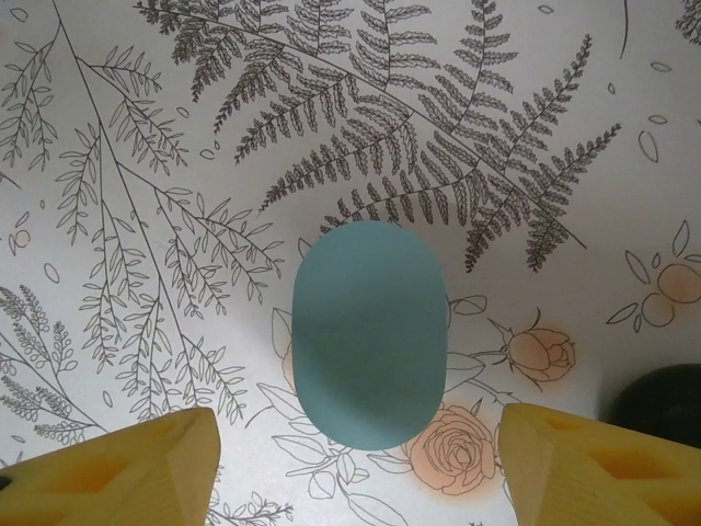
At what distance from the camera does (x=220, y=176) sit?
0.459 feet

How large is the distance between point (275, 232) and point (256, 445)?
6.9 cm

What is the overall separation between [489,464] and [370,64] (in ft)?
0.42

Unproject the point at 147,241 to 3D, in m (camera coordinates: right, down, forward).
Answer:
(-0.069, -0.007, 0.143)

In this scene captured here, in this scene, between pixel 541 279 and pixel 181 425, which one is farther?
pixel 541 279

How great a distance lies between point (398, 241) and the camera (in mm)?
108

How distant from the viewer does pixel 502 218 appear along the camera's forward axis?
129 millimetres

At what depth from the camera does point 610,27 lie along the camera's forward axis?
0.13 meters

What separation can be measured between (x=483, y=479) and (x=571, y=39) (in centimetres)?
13.6

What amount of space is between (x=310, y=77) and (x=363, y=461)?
123 mm

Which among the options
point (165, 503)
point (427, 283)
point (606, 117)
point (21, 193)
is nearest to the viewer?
point (165, 503)

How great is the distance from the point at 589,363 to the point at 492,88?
0.09 meters

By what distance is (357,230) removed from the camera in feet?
0.36

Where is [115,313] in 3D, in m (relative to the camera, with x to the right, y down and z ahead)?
(-0.080, 0.017, 0.143)

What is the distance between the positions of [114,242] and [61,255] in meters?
0.02

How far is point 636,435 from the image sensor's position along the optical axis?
0.07 m

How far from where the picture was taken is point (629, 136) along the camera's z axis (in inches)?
4.94

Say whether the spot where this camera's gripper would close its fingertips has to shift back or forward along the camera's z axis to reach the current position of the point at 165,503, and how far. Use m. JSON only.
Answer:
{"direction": "back", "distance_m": 0.023}

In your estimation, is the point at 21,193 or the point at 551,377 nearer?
the point at 551,377

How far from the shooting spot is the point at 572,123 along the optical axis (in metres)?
0.13

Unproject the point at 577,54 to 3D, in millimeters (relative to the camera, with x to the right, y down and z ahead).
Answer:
(68, -63, 128)

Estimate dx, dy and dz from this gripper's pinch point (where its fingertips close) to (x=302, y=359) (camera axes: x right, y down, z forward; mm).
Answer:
(-14, -11, 17)

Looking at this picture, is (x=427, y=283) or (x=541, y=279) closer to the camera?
(x=427, y=283)

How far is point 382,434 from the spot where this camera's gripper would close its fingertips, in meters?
0.02

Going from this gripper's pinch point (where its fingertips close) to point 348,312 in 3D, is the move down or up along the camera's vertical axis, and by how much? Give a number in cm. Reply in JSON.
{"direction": "up", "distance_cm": 2.3}

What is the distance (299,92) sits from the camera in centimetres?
13.7

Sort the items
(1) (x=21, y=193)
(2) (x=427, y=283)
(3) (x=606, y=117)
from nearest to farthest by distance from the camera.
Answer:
(2) (x=427, y=283), (3) (x=606, y=117), (1) (x=21, y=193)
